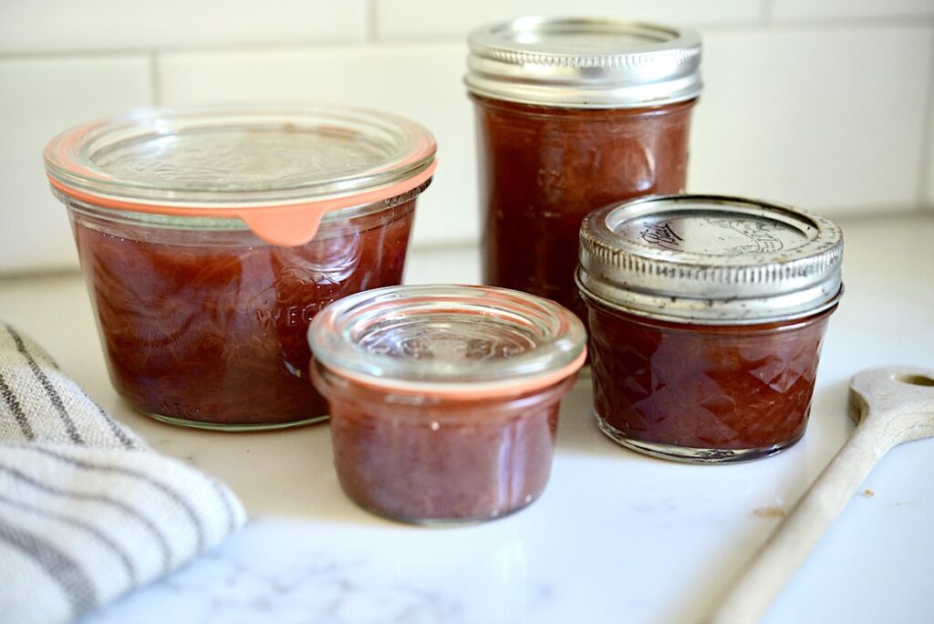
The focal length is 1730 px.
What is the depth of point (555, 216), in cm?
52.2
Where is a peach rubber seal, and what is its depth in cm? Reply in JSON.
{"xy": [264, 215], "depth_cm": 45.8}
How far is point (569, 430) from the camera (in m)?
0.504
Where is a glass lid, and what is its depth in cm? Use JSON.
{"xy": [243, 161], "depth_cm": 51.9}
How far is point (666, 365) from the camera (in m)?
0.468
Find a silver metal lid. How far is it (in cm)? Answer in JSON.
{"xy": [710, 259], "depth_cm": 45.7}
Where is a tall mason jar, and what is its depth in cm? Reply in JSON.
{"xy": [572, 134], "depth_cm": 50.9}
